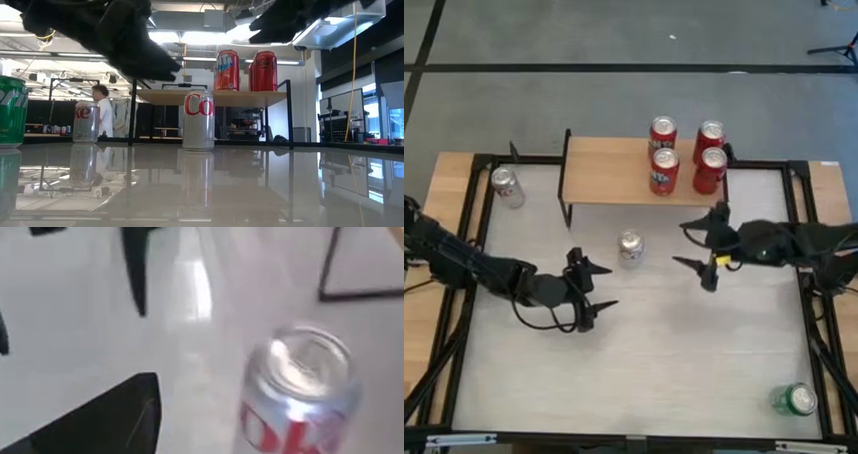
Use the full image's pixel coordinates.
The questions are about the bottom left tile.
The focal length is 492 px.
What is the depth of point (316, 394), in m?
0.250
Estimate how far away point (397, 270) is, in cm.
54.0
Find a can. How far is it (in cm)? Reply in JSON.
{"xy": [294, 417], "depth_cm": 25.2}
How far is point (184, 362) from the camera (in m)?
0.411
